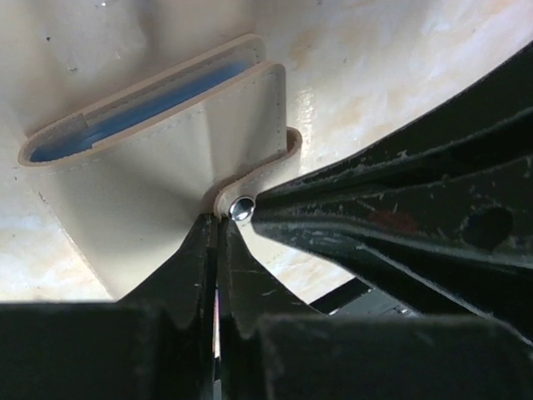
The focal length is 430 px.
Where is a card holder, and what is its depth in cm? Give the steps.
Pixel: (147, 160)
Edge pixels: (63, 225), (284, 70)
Span in the image = √((284 − 63)² + (225 − 70)²) = 270 px
Physical span ≈ 7.8 cm
Depth = focal length × physical span ÷ span in the image = 430 × 7.8 ÷ 270 = 12.4 cm
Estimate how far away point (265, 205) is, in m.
0.136
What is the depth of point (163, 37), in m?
0.117
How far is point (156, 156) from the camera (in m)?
0.119
